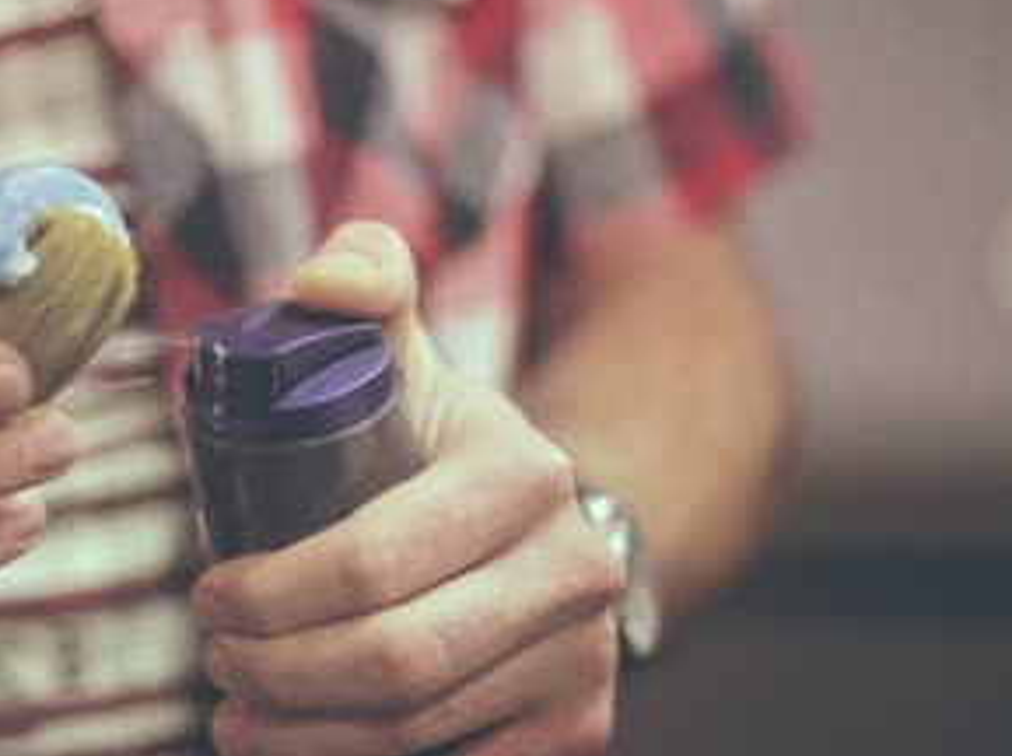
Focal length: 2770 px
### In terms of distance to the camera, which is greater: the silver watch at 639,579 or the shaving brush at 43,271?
silver watch

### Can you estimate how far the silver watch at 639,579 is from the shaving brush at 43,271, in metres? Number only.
0.238

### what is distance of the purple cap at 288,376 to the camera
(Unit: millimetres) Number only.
620

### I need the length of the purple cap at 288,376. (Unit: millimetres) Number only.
47

